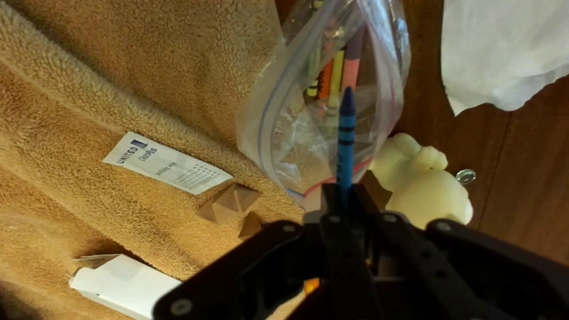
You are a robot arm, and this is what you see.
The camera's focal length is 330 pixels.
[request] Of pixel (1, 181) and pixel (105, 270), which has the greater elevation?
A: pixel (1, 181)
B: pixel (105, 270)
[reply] B: pixel (105, 270)
